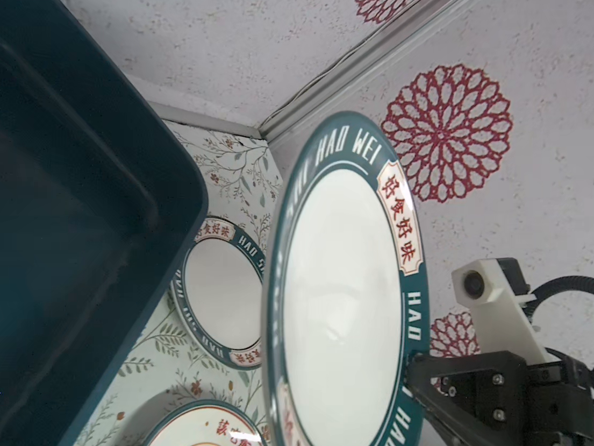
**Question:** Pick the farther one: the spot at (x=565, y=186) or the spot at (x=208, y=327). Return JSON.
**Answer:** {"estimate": "spot at (x=565, y=186)"}

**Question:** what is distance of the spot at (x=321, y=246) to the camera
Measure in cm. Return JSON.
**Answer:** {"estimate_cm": 17.1}

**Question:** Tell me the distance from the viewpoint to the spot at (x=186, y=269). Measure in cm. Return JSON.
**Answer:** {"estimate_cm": 39.6}

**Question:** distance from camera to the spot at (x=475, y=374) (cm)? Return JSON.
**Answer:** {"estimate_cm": 23.9}

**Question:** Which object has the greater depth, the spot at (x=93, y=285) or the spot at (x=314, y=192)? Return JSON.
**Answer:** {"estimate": "spot at (x=93, y=285)"}

